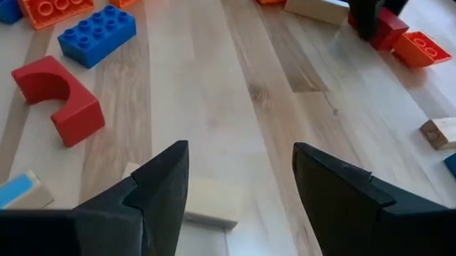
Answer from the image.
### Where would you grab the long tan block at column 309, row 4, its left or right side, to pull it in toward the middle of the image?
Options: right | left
left

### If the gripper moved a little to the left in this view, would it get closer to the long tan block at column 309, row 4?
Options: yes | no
no

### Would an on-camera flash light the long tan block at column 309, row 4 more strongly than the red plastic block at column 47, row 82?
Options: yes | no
no

